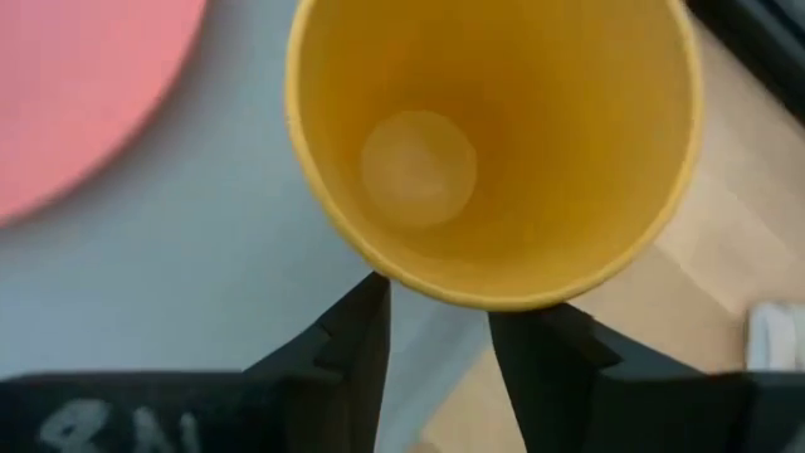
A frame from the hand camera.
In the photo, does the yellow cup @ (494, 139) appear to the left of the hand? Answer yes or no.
no
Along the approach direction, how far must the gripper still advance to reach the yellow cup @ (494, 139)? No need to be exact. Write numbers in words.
four centimetres
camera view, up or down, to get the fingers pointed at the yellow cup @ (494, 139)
up
